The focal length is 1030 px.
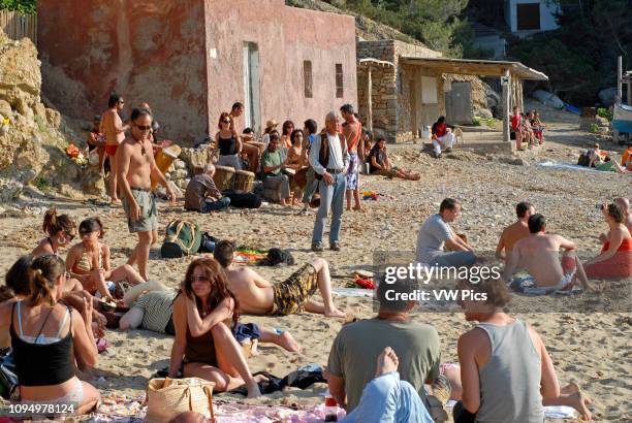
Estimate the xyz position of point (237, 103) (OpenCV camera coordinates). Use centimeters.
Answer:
(-126, -172, 1644)

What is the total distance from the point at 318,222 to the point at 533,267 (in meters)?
2.79

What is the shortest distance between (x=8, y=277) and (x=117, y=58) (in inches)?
465

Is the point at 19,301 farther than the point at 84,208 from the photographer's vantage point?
No

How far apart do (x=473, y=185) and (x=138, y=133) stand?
11877 millimetres

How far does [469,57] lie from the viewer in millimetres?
45031

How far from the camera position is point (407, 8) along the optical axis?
1715 inches

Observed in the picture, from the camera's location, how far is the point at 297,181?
15.6 metres

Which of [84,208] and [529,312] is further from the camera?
[84,208]

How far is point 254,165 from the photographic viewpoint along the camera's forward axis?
16703mm

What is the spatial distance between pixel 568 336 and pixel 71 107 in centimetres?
1139

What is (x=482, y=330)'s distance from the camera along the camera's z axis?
4.95 metres

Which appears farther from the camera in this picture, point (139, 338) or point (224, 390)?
point (139, 338)

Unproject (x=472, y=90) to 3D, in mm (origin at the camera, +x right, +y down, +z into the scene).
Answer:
(6121, -4747, 40406)

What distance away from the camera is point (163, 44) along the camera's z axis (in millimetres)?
17109

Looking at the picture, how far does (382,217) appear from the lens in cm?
1483

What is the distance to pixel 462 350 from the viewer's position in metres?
4.95

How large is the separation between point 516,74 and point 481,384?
29729mm

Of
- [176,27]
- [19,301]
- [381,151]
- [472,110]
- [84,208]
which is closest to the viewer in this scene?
[19,301]

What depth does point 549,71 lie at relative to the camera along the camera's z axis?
46.2 metres

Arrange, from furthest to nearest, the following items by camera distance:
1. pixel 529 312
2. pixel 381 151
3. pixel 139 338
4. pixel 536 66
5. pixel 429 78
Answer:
pixel 536 66 > pixel 429 78 > pixel 381 151 > pixel 529 312 > pixel 139 338

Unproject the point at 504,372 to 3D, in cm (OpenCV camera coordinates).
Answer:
(90, 77, 494)

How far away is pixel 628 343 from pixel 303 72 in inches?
535
